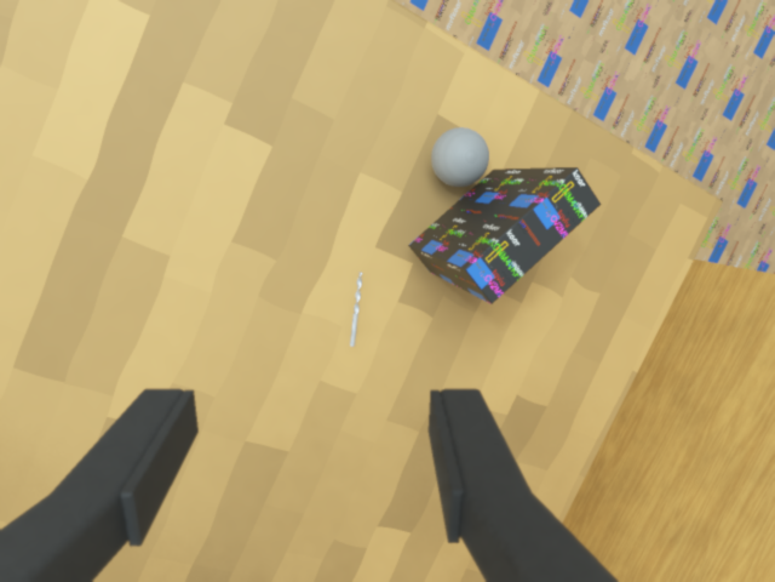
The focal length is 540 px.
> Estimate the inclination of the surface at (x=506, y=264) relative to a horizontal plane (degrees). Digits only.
0
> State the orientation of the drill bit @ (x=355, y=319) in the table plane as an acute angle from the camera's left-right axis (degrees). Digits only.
83
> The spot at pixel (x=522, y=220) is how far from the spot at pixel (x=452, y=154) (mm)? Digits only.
83
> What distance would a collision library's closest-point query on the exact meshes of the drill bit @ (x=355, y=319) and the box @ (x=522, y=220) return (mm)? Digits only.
39
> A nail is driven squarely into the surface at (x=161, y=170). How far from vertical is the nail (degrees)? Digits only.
0
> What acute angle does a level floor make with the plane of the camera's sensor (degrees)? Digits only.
19
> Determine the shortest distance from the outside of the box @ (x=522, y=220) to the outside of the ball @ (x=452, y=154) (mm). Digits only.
8
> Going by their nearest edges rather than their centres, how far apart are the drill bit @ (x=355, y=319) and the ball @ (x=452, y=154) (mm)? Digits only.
85
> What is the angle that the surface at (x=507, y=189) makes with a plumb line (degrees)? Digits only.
0
